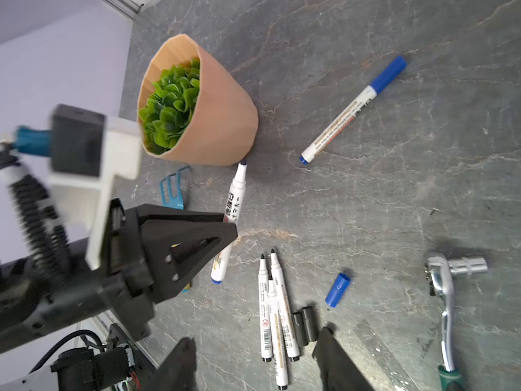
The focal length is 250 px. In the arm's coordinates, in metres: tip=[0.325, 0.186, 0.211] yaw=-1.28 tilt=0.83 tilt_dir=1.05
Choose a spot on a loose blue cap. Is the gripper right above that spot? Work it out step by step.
Loose blue cap: pixel (337, 290)
Where the gripper would land: (371, 278)
Gap right in the picture ≈ -0.032 m
Gap up in the picture ≈ -0.012 m
Picture right, in the arm's axes = (cos(yaw), sin(yaw)) = (cos(-1.28), sin(-1.28)) = (0.287, -0.958)
Picture up, in the arm's axes = (-sin(yaw), cos(yaw)) = (0.958, 0.287)
Move = gap right * picture right + gap up * picture up = -0.032 * (0.287, -0.958) + (-0.012) * (0.958, 0.287) = (-0.021, 0.027) m
Goal = tip + move = (0.325, 0.186) + (-0.021, 0.027) = (0.304, 0.213) m
Distance to move = sqrt((-0.021)^2 + 0.027^2) = 0.034 m
Lined up (within 0.02 m)? 0.034 >= 0.02, so no
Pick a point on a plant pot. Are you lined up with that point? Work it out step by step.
Plant pot: pixel (224, 113)
Where the gripper would land: (371, 278)
Gap right in the picture ≈ -0.138 m
Gap up in the picture ≈ 0.178 m
Picture right, in the arm's axes = (cos(yaw), sin(yaw)) = (cos(-1.28), sin(-1.28)) = (0.287, -0.958)
Picture up, in the arm's axes = (-sin(yaw), cos(yaw)) = (0.958, 0.287)
Move = gap right * picture right + gap up * picture up = -0.138 * (0.287, -0.958) + 0.178 * (0.958, 0.287) = (0.131, 0.183) m
Goal = tip + move = (0.325, 0.186) + (0.131, 0.183) = (0.456, 0.369) m
Distance to move = sqrt(0.131^2 + 0.183^2) = 0.225 m
Lined up (within 0.02 m)? 0.225 >= 0.02, so no
